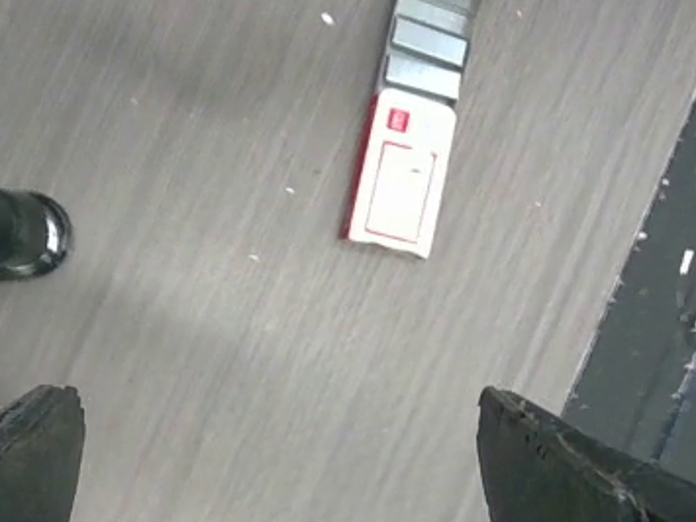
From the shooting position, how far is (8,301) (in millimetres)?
314

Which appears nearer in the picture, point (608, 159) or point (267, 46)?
point (267, 46)

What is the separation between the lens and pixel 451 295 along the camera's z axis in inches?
14.72

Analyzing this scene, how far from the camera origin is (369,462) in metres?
0.359

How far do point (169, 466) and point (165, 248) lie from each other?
9.6cm

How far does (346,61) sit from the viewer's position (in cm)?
36.2

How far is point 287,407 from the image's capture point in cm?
34.8

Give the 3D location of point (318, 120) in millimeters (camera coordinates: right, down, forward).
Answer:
(-14, -64, 357)

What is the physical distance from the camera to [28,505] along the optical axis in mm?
112

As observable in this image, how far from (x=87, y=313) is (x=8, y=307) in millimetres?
32

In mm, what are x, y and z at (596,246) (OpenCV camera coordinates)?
(125, -7, 398)

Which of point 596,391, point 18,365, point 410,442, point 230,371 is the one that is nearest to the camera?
point 18,365

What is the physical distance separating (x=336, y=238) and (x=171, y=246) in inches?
2.97

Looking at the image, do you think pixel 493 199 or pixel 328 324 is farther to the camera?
pixel 493 199

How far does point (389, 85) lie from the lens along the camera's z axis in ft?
1.171

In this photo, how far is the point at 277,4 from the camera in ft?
1.159

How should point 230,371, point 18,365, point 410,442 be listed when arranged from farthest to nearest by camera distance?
point 410,442, point 230,371, point 18,365

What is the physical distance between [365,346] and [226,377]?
0.067 meters

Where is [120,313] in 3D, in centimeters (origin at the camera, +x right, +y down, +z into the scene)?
(-9.9, 2.3, 32.8)

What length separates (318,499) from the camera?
0.351 m

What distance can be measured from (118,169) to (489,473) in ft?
0.787

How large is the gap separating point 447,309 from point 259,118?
126 mm

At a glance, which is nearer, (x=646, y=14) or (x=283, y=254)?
(x=283, y=254)
